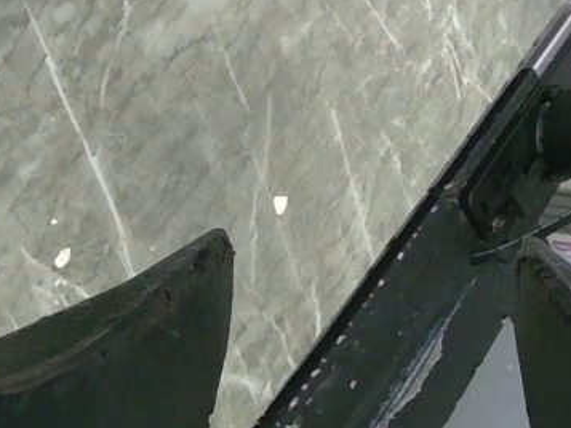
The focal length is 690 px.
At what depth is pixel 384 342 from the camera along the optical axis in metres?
0.411

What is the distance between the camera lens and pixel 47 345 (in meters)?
0.092

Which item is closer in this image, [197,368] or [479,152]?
[197,368]

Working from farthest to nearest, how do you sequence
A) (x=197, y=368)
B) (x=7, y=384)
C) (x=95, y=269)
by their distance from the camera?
(x=95, y=269) > (x=197, y=368) > (x=7, y=384)

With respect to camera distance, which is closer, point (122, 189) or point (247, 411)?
point (122, 189)

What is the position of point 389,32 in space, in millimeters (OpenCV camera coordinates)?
(60, -104, 385)

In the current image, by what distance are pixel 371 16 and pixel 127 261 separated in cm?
18.4

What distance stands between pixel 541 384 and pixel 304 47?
0.267m

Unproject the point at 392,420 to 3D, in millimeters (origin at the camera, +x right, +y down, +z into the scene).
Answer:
(66, 124, 417)

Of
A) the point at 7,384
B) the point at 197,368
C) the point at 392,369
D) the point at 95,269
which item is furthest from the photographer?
the point at 392,369

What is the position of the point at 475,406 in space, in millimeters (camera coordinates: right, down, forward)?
(131, 131, 465)

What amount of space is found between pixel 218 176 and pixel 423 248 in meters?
0.148

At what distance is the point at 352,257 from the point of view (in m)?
0.390

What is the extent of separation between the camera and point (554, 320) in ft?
0.345

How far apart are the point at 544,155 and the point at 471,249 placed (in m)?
0.086

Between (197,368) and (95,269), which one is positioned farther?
(95,269)

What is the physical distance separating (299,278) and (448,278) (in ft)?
0.383

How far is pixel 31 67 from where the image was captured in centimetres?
28.3

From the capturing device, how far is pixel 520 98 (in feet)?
1.497

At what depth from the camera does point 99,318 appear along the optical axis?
102 mm

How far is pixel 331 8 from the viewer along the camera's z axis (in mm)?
360

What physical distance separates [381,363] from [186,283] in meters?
0.309

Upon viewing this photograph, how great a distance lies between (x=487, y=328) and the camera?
18.14 inches
